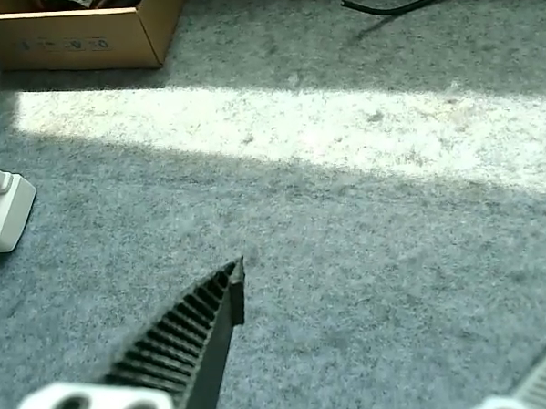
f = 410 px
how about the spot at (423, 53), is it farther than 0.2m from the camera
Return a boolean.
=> True
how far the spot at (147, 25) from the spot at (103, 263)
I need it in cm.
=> About 17.8cm
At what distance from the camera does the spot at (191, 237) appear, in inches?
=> About 9.7in
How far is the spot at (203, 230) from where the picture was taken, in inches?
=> About 9.8in
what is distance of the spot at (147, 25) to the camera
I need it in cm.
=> About 30.5cm
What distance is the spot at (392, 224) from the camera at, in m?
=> About 0.235m
